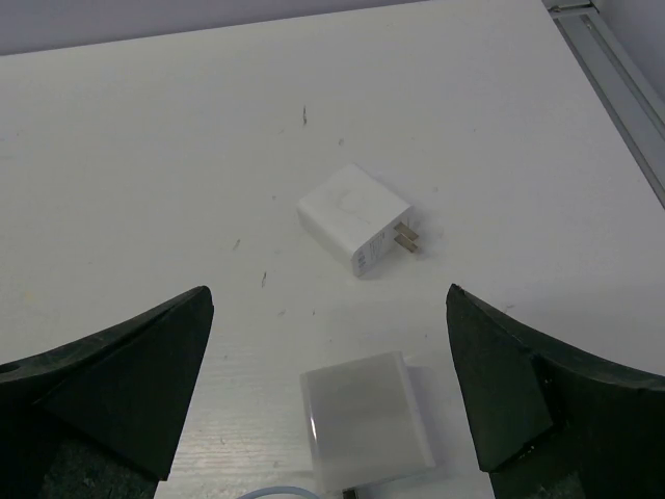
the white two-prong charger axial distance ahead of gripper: 3.7 inches
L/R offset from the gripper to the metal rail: right: 9.8 inches
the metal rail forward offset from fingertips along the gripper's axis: 10.8 inches
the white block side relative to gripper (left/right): right
